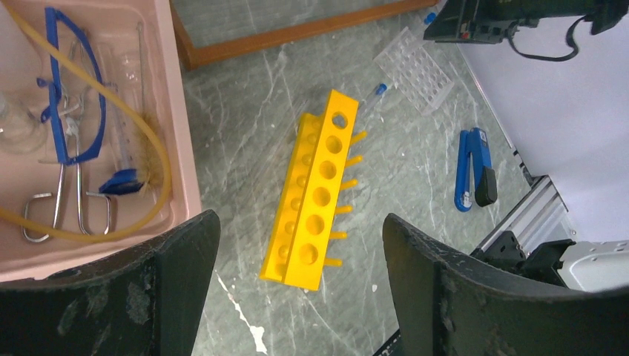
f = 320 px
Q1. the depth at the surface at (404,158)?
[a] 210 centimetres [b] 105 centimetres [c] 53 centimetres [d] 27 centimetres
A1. c

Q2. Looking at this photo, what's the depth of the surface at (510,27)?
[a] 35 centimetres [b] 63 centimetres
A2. a

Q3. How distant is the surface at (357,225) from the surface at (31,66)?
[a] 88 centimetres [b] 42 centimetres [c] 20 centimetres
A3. b

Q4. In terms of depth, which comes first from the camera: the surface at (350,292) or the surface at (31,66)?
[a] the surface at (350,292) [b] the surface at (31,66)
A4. b

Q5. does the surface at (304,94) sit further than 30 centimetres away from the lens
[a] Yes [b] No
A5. a

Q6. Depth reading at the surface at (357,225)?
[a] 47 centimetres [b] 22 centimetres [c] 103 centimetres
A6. a

